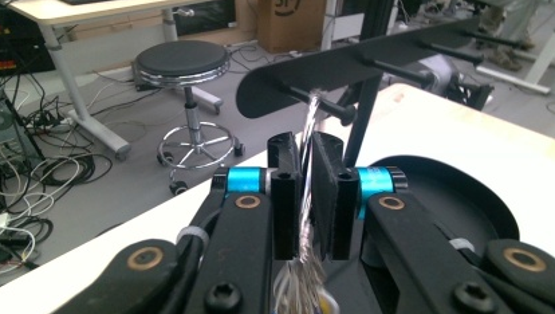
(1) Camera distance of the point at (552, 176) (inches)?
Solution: Approximately 15.0in.
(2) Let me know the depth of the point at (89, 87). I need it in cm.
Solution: 182.0cm.
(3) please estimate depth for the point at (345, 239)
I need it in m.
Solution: That's 0.085m.
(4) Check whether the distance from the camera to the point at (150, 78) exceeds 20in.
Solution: yes
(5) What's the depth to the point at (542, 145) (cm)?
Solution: Roughly 44.5cm.
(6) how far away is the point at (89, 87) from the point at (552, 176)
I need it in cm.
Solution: It's about 216.5cm.
